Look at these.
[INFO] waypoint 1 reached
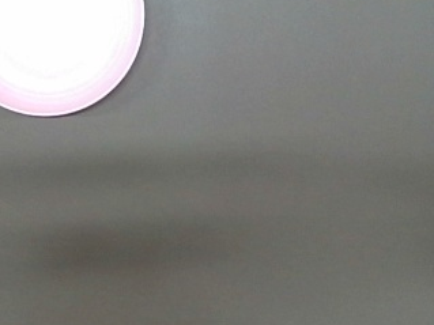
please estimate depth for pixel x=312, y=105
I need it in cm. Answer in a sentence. The distance between the lens and pixel x=312, y=105 is 57.1 cm.
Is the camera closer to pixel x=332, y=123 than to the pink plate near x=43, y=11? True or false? False
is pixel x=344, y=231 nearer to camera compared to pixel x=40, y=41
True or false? False
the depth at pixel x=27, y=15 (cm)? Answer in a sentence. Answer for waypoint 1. Looking through the camera, pixel x=27, y=15 is about 49.8 cm away.
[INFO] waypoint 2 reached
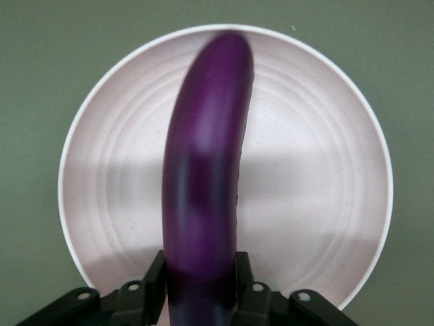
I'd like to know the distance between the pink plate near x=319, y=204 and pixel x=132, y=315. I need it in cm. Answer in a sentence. A straight line from the pink plate near x=319, y=204 to pixel x=132, y=315 would be 12.6 cm long.
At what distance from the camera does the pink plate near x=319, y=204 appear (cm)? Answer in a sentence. The photo places the pink plate near x=319, y=204 at a depth of 16.9 cm.
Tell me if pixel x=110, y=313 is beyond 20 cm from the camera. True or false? False
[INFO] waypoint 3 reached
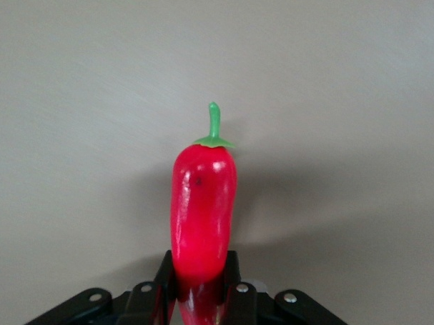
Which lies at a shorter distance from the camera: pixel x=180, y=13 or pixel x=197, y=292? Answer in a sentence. Depth-wise, of pixel x=180, y=13 and pixel x=197, y=292, the nearer is pixel x=197, y=292.
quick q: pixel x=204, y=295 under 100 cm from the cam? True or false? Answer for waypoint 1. True
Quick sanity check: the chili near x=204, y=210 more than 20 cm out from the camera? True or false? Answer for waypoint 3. False
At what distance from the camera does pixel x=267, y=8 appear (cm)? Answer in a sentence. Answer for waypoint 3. Along the camera's viewing axis, pixel x=267, y=8 is 16.3 cm out.
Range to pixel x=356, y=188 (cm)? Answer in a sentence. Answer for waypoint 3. The distance between the lens and pixel x=356, y=188 is 17.2 cm.
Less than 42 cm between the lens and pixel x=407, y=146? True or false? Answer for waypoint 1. False
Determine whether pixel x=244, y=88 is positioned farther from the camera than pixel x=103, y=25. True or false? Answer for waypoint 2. False
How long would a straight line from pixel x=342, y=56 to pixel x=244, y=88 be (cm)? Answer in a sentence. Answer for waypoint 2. The real-world distance between pixel x=342, y=56 and pixel x=244, y=88 is approximately 8.0 cm.
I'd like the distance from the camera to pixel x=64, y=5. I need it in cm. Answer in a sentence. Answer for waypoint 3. The scene depth at pixel x=64, y=5 is 16.0 cm.
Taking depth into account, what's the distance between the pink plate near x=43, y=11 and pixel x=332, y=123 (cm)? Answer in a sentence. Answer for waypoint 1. The estimated distance from pixel x=332, y=123 to the pink plate near x=43, y=11 is 32.0 cm.
